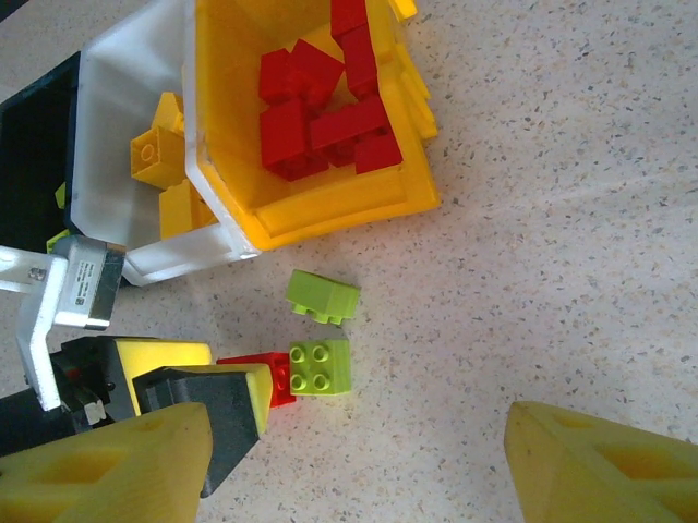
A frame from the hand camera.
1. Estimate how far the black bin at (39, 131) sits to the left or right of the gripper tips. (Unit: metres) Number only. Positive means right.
-0.290
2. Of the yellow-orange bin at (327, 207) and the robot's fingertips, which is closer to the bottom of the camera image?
The robot's fingertips.
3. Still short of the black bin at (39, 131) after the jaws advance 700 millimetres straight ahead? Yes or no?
No.
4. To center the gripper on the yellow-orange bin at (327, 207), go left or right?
left
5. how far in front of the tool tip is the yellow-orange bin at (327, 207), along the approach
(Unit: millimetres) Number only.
162
